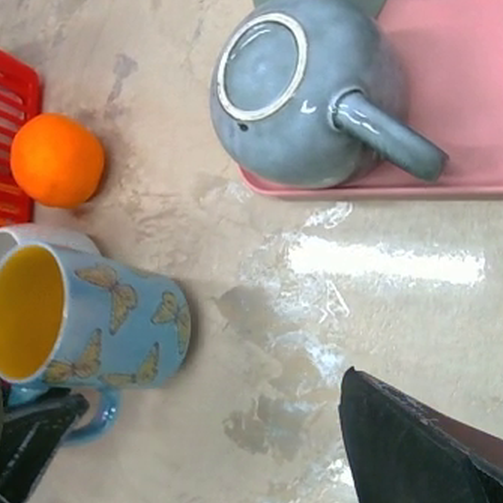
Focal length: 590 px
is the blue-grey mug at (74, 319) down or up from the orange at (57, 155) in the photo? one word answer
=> down
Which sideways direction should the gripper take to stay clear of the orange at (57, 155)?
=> right
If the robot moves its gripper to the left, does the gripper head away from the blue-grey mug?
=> no
